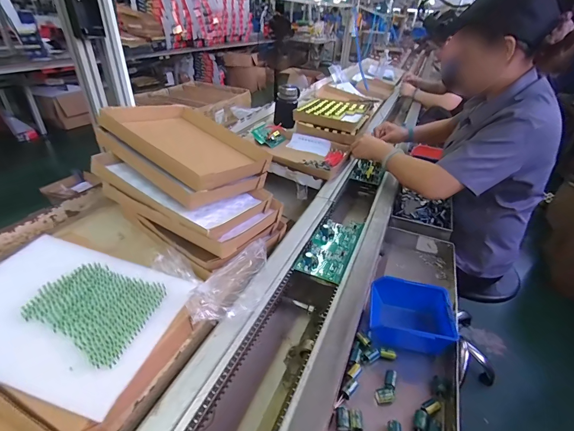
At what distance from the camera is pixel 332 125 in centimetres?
114.5

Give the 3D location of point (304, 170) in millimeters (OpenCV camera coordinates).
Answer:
(55, -142, 979)

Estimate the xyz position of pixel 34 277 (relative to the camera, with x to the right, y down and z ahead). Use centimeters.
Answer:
(-38.9, 9.5, 47.8)

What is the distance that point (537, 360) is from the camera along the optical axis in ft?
4.555

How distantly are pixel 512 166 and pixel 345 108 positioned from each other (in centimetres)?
71.0

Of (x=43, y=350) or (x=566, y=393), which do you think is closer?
(x=43, y=350)

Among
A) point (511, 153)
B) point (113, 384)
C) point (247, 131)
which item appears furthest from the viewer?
point (247, 131)

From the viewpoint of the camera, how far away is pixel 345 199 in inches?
43.67

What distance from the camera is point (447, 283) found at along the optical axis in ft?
2.271

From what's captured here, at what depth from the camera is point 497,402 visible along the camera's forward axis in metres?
1.236

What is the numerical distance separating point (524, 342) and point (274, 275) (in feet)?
4.830

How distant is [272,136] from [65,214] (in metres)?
0.671

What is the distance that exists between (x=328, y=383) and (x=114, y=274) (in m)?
0.372

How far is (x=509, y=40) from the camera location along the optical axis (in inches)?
28.74

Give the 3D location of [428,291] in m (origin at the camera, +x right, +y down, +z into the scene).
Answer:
(0.264, 0.142, 0.581)

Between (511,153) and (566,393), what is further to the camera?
(566,393)

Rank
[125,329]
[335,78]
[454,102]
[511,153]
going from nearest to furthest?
[125,329]
[511,153]
[454,102]
[335,78]

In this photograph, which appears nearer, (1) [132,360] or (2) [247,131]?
(1) [132,360]

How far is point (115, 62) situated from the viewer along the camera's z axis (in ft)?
3.169

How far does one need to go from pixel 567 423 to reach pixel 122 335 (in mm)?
1628

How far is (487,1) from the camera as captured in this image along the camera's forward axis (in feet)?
2.450

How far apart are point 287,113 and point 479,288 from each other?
3.150 feet

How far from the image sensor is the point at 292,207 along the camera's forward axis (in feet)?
3.310
